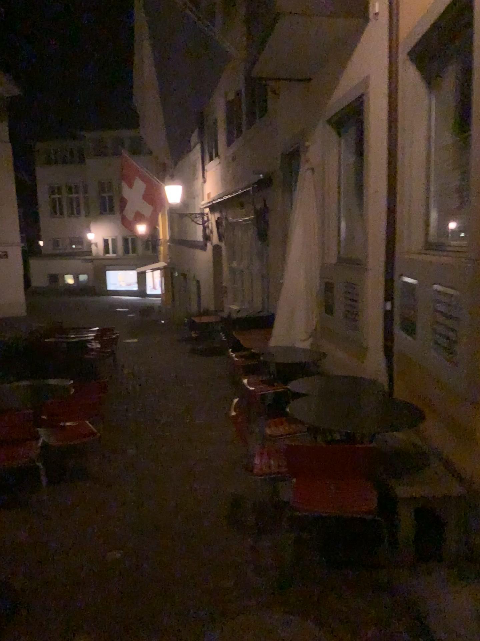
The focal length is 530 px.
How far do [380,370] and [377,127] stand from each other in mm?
2120

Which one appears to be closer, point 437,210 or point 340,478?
point 340,478

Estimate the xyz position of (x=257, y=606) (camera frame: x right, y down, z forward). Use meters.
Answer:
(0.09, 1.38, 2.52)

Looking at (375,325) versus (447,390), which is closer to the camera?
(447,390)

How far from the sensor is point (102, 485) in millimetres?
4137

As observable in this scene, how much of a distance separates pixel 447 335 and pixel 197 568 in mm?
1894

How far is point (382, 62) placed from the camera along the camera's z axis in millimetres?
4422

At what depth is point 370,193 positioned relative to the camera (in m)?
4.81

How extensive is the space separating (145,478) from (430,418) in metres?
2.25

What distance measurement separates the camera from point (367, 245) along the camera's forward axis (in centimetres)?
488

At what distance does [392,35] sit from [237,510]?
3745 mm

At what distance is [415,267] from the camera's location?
12.1 feet

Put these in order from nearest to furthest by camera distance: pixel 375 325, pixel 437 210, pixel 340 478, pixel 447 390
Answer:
1. pixel 340 478
2. pixel 447 390
3. pixel 437 210
4. pixel 375 325

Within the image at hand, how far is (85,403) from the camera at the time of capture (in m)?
4.03

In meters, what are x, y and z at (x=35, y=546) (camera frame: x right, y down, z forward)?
(-1.22, 1.39, 3.20)

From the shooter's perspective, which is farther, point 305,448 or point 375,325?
point 375,325

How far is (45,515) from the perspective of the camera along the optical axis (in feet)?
11.9

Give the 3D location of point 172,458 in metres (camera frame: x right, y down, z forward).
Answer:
(-0.59, 1.28, 4.72)

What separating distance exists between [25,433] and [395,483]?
2.39 meters

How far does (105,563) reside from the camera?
3.01 metres

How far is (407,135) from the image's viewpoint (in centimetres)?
381

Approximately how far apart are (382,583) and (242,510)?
1116 mm

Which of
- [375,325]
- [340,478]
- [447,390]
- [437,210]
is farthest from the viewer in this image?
[375,325]
